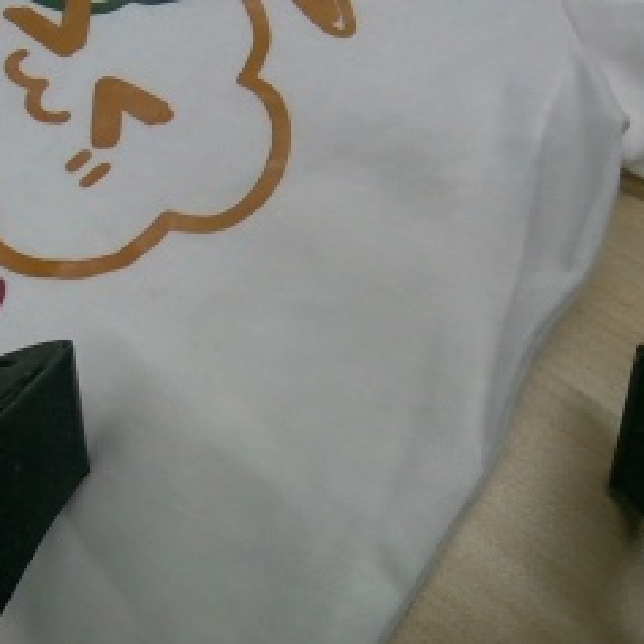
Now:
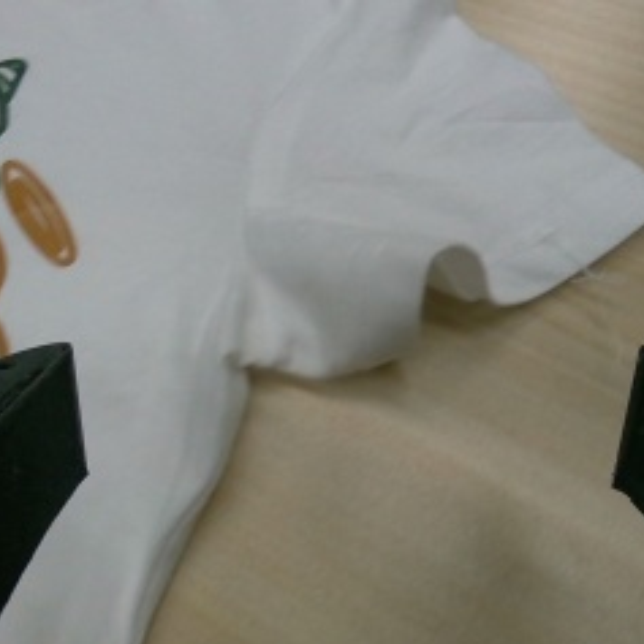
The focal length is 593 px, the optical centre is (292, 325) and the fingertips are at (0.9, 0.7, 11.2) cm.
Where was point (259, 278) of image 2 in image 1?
[605, 65]
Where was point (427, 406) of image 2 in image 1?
out of view
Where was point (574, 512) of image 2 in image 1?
out of view
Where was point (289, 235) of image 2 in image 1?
out of view
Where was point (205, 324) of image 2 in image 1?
[548, 105]
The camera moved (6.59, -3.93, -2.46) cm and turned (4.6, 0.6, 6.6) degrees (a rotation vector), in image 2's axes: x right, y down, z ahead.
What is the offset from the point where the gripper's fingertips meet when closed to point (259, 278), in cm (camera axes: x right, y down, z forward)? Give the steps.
In image 1: (605, 65)
Lens distortion: small
Corrected for the turn = (605, 65) rotated by (-4.6, -0.6, -6.6) degrees = (559, 89)
Parallax in x = 559 − 259 = 300 px
Pixels from centre = 559 − 292 = 267 px
Depth = (focal length × move right − pixels from centre × move ahead) / parallax = (593 × 6.59 − 267 × (-2.46)) / 300 = (3907.87 − (-656.82)) / 300 = 4564.69 / 300 = 15.2 cm
Right of the camera = (x − centre x) × depth / focal length = (259 − 292) × 15.2 / 593 = -0.8 cm
Down from the camera = (y − centre y) × depth / focal length = (278 − 325) × 15.2 / 593 = -1.2 cm
Offset = (right, down, depth) − fingertips = (-0.8, -1.2, 15.2) − (0.9, 0.7, 11.2) = (-1.7, -1.9, 4.0) cm
Would the fingertips close on that exact spot? no
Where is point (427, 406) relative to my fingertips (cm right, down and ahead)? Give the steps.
In image 1: out of view, so can't triangulate
Depth by eye ≈ 14.3 cm
Right of the camera = (x − centre x) × depth / focal length = (427 − 292) × 14.3 / 593 = 3.3 cm
Down from the camera = (y − centre y) × depth / focal length = (406 − 325) × 14.3 / 593 = 2.0 cm
Offset = (right, down, depth) − fingertips = (3.3, 2.0, 14.3) − (0.9, 0.7, 11.2) = (2.4, 1.3, 3.1) cm
Would the fingertips close on that exact spot? no
